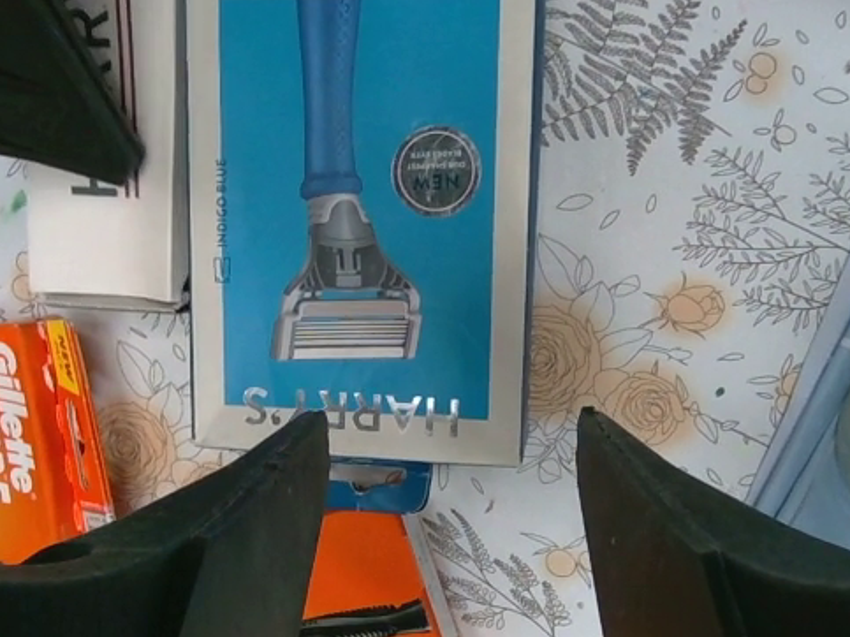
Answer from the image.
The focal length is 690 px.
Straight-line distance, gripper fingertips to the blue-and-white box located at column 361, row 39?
13.2cm
